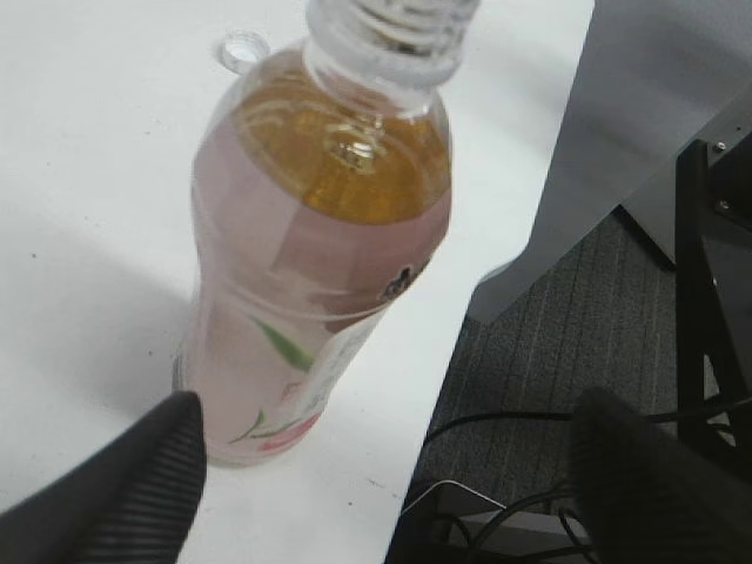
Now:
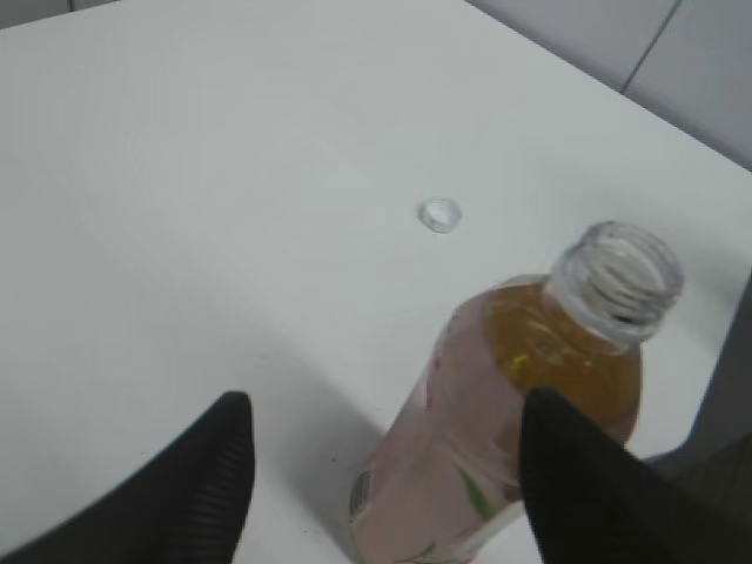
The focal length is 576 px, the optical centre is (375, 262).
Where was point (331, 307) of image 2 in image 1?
[117, 179]
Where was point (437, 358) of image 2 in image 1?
[191, 183]
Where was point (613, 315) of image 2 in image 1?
[393, 43]
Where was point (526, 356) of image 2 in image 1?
[295, 143]
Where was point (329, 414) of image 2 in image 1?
[136, 303]
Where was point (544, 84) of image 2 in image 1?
out of view
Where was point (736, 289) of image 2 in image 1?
[562, 93]
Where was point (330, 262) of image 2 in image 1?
[106, 125]
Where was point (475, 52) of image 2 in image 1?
out of view
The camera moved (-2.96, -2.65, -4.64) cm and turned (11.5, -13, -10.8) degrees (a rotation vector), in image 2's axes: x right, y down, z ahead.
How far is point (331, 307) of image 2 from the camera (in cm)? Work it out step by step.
Same point in image 1: (117, 179)
Lens distortion: small
With the camera's turn undone = (117, 179) rotated by (-11.5, 13, 10.8) degrees = (272, 265)
Parallax in x = 272 - 331 = -59 px
Pixels from centre = 272 - 375 = -103 px
Depth = (focal length × move right - pixels from centre × move ahead) / parallax = (576 × (-2.96) - (-103) × (-4.64)) / (-59) = (-1704.96 - 477.92) / (-59) = -2182.88 / (-59) = 37.0 cm
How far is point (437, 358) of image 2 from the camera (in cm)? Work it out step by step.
Same point in image 1: (191, 183)
Lens distortion: small
With the camera's turn undone = (191, 183) rotated by (-11.5, 13, 10.8) degrees = (335, 280)
Parallax in x = 335 - 437 = -102 px
Pixels from centre = 335 - 375 = -40 px
Depth = (focal length × move right - pixels from centre × move ahead) / parallax = (576 × (-2.96) - (-40) × (-4.64)) / (-102) = (-1704.96 - 185.6) / (-102) = -1890.56 / (-102) = 18.5 cm
